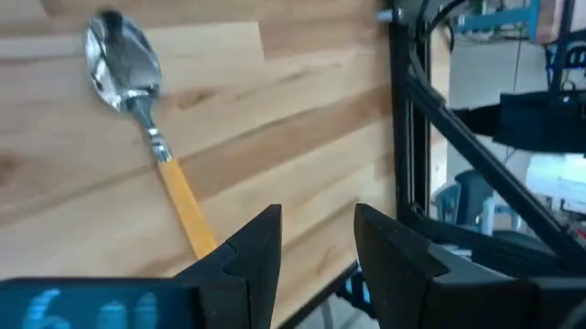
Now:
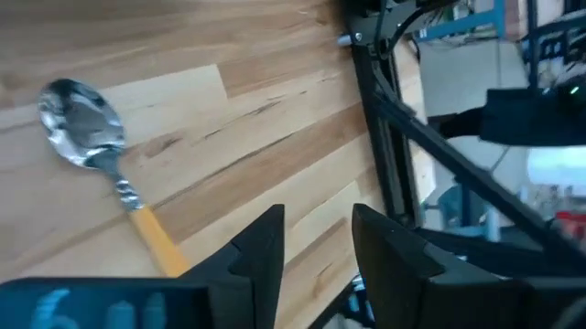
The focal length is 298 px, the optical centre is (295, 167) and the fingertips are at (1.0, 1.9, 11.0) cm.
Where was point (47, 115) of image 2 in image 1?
[90, 47]
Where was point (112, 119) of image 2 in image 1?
[154, 60]
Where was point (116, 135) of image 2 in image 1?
[156, 79]
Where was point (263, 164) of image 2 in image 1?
[288, 133]
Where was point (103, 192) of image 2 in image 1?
[135, 137]
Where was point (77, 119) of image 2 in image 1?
[122, 54]
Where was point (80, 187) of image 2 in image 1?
[112, 130]
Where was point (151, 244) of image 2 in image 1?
[174, 199]
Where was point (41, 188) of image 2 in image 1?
[76, 125]
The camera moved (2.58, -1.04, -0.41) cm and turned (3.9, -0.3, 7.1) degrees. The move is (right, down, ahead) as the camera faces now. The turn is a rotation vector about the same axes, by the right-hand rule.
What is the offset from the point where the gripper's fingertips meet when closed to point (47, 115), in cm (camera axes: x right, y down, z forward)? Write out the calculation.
In image 1: (90, 47)
Lens distortion: small
With the camera's turn undone = (90, 47) rotated by (-3.9, 0.3, -7.1) degrees = (85, 96)
Parallax in x = 85 − 47 = 38 px
Pixels from centre = 85 − 295 = -210 px
Depth = (focal length × move right − pixels from centre × move ahead) ÷ parallax = (298 × 2.58 − (-210) × (-0.41)) ÷ 38 = (768.84 − 86.1) ÷ 38 = 682.74 ÷ 38 = 18.0 cm
Right of the camera ≈ -15.2 cm
Down from the camera ≈ -3.2 cm
Offset = (right, down, depth) − fingertips = (-15.2, -3.2, 18.0) − (1.0, 1.9, 11.0) = (-16.2, -5.1, 7.0) cm
Is that point where the fingertips would close? no
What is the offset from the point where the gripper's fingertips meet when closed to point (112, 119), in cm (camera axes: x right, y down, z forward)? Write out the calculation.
In image 1: (154, 60)
Lens distortion: small
With the camera's turn undone = (154, 60) rotated by (-3.9, 0.3, -7.1) degrees = (148, 100)
Parallax in x = 148 − 112 = 36 px
Pixels from centre = 148 − 295 = -147 px
Depth = (focal length × move right − pixels from centre × move ahead) ÷ parallax = (298 × 2.58 − (-147) × (-0.41)) ÷ 36 = (768.84 − 60.27) ÷ 36 = 708.57 ÷ 36 = 19.7 cm
Right of the camera ≈ -12.3 cm
Down from the camera ≈ -3.2 cm
Offset = (right, down, depth) − fingertips = (-12.3, -3.2, 19.7) − (1.0, 1.9, 11.0) = (-13.3, -5.1, 8.7) cm
Is that point where the fingertips would close? no
